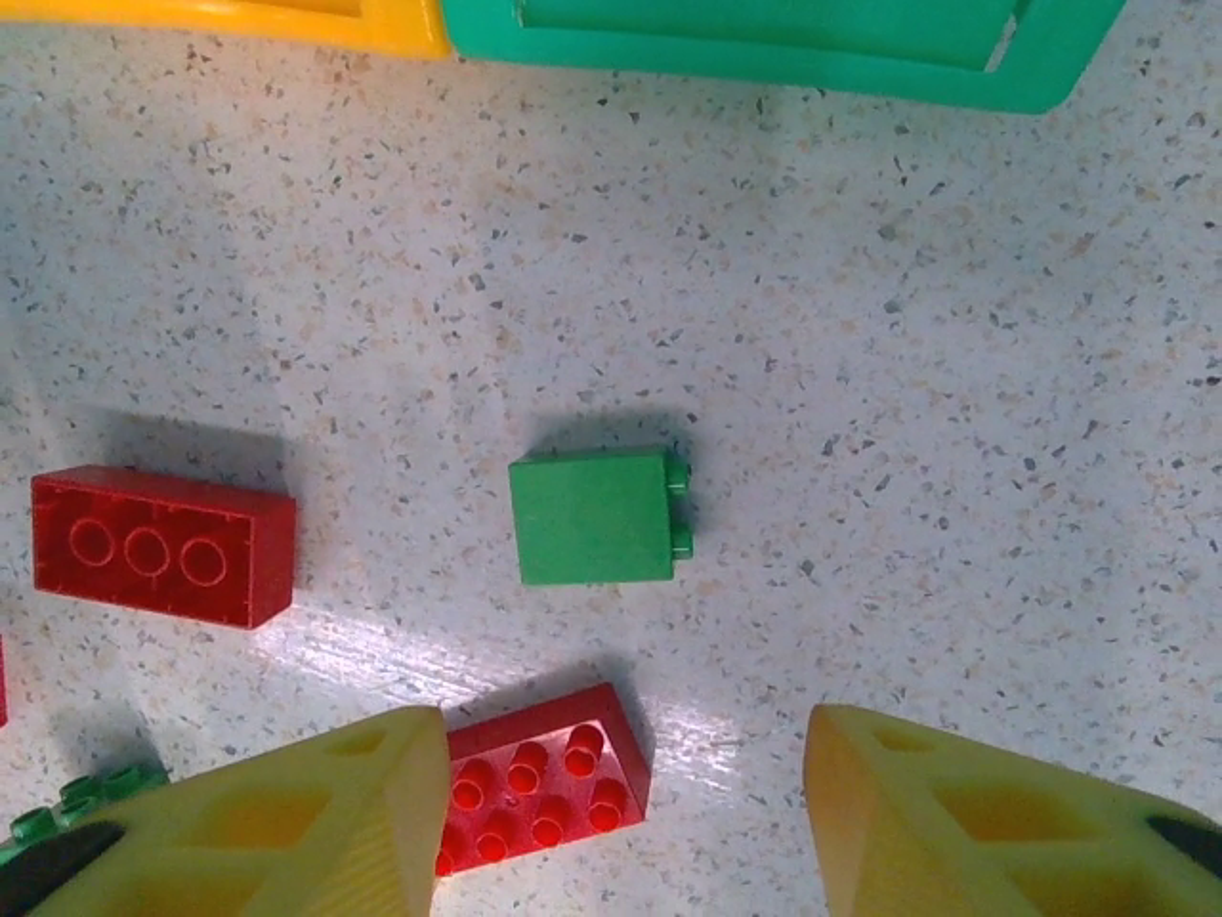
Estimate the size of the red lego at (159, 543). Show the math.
Actual span ≈ 6.7 cm
Edge pixels: (32, 522), (292, 566)
Span in the image = √((292 − 32)² + (566 − 522)²) = 264 px
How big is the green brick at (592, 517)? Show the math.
Actual span ≈ 3.8 cm
Edge pixels: (516, 522), (670, 513)
Span in the image = √((670 − 516)² + (522 − 513)²) = 154 px
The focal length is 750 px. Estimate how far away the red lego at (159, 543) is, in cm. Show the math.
Depth = focal length × actual span / span in the image = 750 × 6.7 / 264 = 19.0 cm
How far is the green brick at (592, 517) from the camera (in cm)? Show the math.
Depth = focal length × actual span / span in the image = 750 × 3.8 / 154 = 18.5 cm
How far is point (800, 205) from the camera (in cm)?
17.7
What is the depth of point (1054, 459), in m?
0.18
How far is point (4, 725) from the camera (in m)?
0.24
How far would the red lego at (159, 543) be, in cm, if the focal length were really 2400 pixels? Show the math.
Depth = focal length × actual span / span in the image = 2400 × 6.7 / 264 = 60.9 cm
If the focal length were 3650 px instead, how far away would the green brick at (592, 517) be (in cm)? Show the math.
Depth = focal length × actual span / span in the image = 3650 × 3.8 / 154 = 90.1 cm
